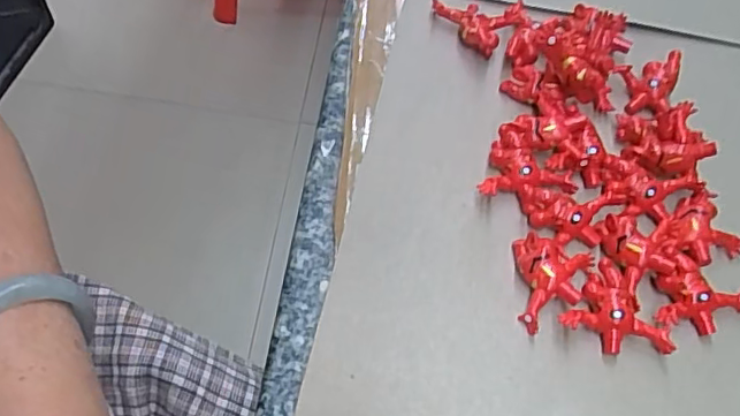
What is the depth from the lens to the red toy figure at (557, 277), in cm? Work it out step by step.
Opposite edges: (531, 231), (531, 336)
Real size across the line of sight ~ 4.9 cm
Size in the image = 336 - 231 = 105 px
Focal length ~ 650 px
Depth = focal length * real size / size in the image = 650 * 4.9 / 105 = 30.3 cm
